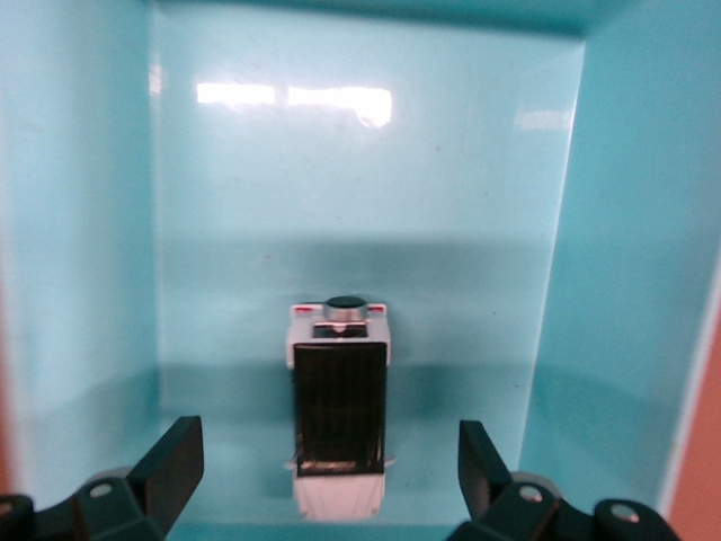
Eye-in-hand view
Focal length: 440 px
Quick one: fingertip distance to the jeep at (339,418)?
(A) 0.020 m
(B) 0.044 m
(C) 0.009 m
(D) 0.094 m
(B) 0.044 m
